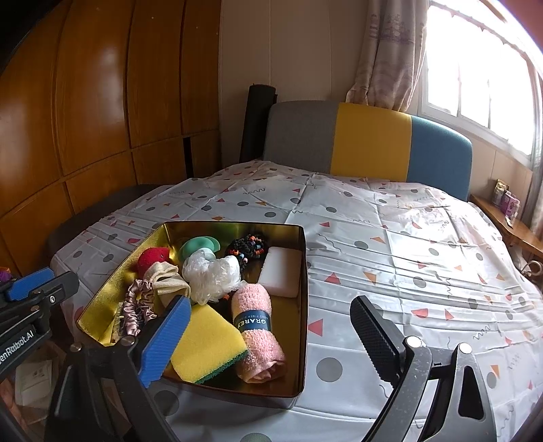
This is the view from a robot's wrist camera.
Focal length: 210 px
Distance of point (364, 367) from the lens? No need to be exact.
about 0.19 meters
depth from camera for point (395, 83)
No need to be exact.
about 0.68 meters
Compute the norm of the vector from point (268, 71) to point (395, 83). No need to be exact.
about 0.80 meters
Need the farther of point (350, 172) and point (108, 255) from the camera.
point (350, 172)
